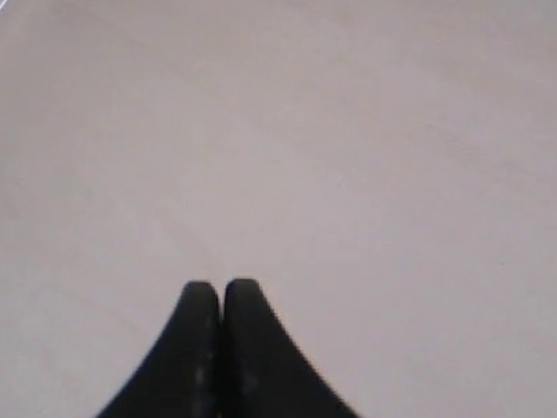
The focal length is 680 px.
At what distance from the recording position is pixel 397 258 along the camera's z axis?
27.2 centimetres

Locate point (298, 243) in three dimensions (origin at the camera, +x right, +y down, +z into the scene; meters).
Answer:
(0.008, 0.014, 0.282)

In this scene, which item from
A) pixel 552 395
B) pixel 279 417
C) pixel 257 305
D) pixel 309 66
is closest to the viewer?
pixel 279 417

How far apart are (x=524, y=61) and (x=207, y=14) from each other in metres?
0.140

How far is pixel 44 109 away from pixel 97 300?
9.8 centimetres

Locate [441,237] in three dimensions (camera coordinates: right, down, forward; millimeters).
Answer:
(62, 11, 270)

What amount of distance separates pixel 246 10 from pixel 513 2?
11.5 centimetres

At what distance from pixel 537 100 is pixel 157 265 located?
0.168 meters

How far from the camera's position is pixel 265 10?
30.9cm

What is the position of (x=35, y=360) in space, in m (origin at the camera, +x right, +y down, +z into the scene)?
(-0.106, 0.066, 0.296)

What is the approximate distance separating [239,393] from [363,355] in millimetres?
187

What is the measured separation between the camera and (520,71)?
27.6cm

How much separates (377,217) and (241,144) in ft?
0.219

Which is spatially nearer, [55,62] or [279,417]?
[279,417]

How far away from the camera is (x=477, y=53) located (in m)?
0.282

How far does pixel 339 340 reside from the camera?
0.270 meters

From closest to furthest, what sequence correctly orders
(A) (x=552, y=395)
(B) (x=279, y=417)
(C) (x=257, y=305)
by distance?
(B) (x=279, y=417)
(C) (x=257, y=305)
(A) (x=552, y=395)

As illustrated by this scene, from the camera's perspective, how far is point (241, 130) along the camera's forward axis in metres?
0.299

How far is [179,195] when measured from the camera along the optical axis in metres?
0.299

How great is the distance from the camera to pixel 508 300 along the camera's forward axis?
0.259 m

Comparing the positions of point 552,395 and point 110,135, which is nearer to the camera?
point 552,395

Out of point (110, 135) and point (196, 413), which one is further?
point (110, 135)

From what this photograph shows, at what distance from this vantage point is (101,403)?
0.285 meters
